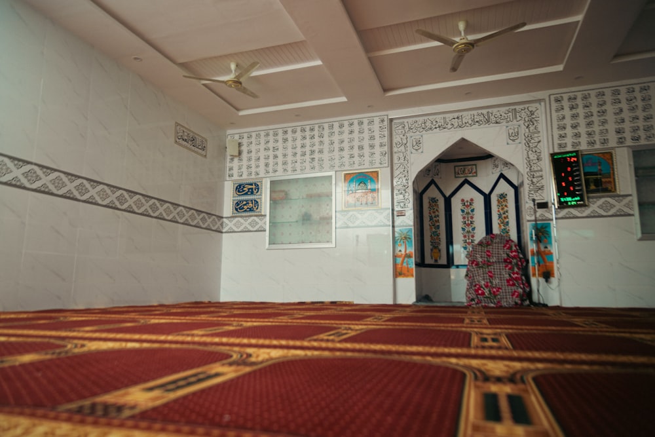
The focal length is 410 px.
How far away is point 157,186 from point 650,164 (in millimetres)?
5763

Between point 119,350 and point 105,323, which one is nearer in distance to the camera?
point 119,350

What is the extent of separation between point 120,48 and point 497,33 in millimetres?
3675

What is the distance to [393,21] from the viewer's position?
12.7 feet

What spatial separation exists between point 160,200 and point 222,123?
1.77 m

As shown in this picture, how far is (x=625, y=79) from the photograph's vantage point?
4.76 meters

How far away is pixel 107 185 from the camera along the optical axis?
4.22 meters

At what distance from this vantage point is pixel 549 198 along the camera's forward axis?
4914 mm

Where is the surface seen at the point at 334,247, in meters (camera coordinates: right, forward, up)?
(0.09, 5.56, -0.39)

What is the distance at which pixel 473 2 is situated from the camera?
3658mm

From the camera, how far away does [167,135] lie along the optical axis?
5.11 meters

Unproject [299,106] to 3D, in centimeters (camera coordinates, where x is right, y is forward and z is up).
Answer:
(-39, 554, 152)

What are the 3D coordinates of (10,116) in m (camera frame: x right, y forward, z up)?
(-2.59, 3.33, 0.83)

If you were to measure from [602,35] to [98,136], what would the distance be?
5.06 m

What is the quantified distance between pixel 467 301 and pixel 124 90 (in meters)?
4.77

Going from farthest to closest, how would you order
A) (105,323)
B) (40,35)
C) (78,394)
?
(40,35) → (105,323) → (78,394)

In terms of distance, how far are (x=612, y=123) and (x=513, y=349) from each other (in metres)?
4.69

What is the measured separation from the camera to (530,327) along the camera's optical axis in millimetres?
2027

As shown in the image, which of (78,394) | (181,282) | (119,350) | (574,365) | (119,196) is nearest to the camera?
(78,394)

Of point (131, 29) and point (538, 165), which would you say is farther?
point (538, 165)

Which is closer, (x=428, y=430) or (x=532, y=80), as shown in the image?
(x=428, y=430)

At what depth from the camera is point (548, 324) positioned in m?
2.17

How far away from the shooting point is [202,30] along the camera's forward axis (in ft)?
13.1
